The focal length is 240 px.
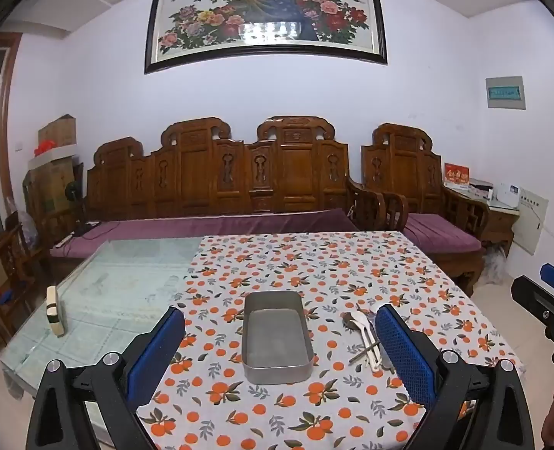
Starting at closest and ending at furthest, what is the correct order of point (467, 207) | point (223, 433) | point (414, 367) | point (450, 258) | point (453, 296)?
point (414, 367), point (223, 433), point (453, 296), point (450, 258), point (467, 207)

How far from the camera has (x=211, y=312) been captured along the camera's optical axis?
523mm

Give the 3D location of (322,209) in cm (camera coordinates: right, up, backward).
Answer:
(30.4, 10.8, -156.4)

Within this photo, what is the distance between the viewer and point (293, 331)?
1.512 feet

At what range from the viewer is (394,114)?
1466mm

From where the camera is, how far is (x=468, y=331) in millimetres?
382

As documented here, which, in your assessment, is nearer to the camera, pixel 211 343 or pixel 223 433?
pixel 223 433

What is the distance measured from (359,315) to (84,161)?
2.33 m

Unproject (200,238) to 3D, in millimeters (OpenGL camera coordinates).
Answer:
(-313, -53, -929)

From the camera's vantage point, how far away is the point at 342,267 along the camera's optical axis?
706 mm

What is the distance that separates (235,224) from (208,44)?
4.398ft

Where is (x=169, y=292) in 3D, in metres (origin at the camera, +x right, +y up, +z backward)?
(-0.305, -0.186, -0.597)

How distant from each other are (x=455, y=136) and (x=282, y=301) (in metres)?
1.99

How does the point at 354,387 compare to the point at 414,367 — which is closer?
the point at 414,367

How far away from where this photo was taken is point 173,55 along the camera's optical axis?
4.280 feet

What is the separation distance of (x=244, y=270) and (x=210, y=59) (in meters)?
1.53

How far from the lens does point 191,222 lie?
1426 mm

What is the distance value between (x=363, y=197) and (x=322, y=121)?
634 millimetres

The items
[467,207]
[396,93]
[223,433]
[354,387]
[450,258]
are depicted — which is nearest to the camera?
[223,433]

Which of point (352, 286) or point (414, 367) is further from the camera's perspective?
point (352, 286)

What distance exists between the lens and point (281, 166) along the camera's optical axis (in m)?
1.54

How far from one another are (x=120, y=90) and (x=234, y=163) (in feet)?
3.99

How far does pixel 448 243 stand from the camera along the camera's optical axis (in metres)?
1.03
